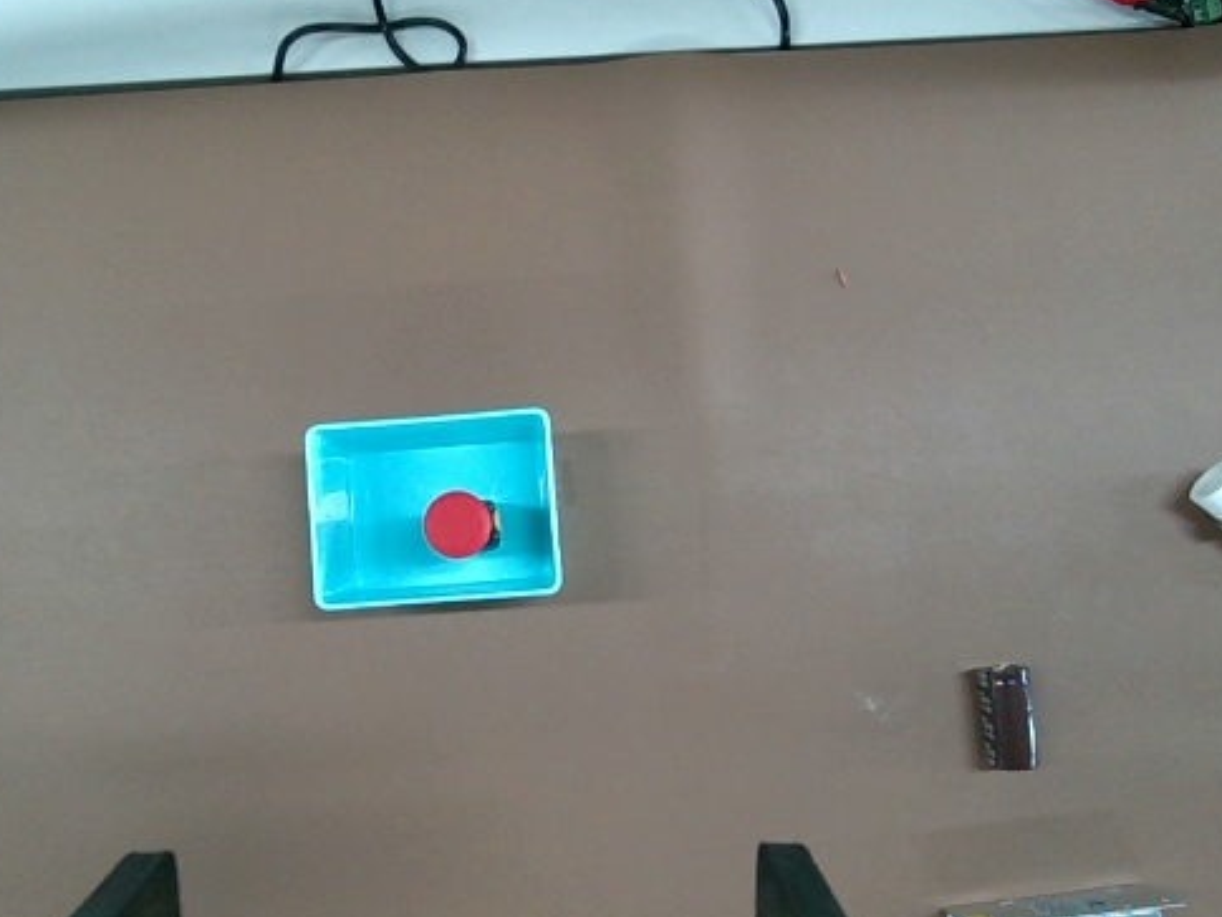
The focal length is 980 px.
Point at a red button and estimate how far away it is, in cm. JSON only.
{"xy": [458, 521], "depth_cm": 55.6}
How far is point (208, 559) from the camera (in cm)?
63.9
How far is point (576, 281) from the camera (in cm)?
64.4
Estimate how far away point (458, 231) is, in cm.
64.9
